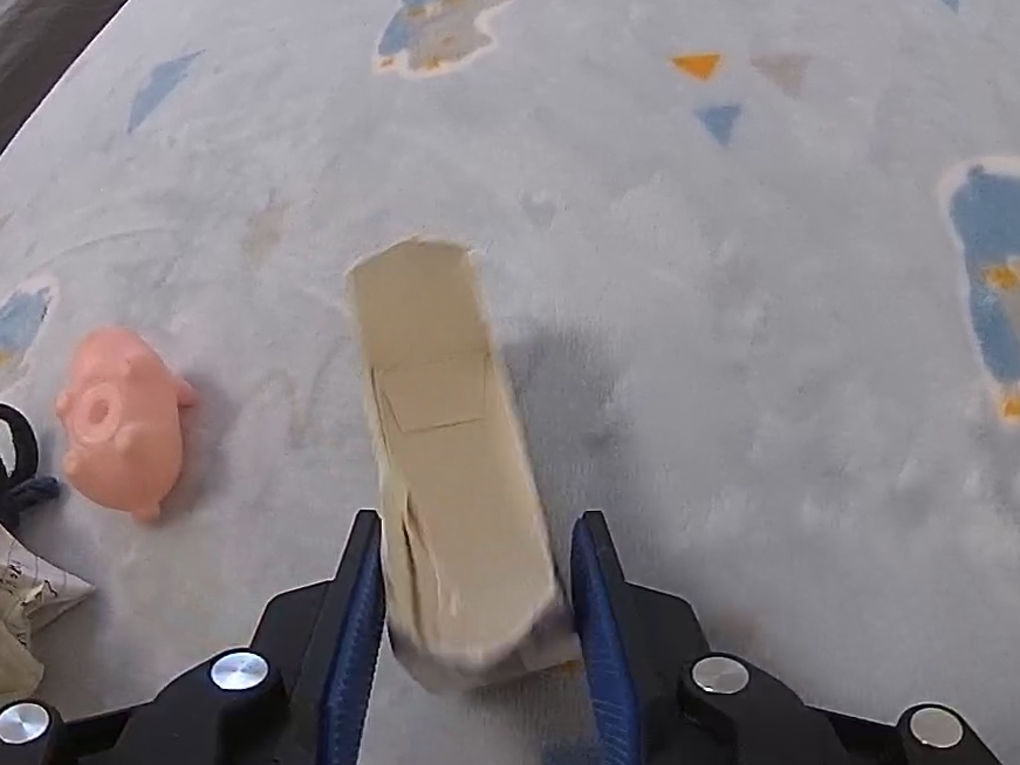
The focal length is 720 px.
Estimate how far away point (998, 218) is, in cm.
14.9
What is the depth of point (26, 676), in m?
0.142
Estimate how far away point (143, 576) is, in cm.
16.7
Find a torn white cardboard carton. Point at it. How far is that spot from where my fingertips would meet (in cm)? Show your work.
Where the fingertips would meet: pixel (485, 572), depth ≈ 12.9 cm
Torn white cardboard carton: pixel (453, 438), depth ≈ 11.0 cm
Forward = object depth - fingertip depth = 11.0 - 12.9 = -1.9 cm
Right of the fingertips ≈ -0.5 cm
Down from the fingertips ≈ -2.7 cm
Straight-line distance = √(forward² + right² + down²) = √((-1.9)² + (-0.5)² + (-2.7)²) = 3.3 cm
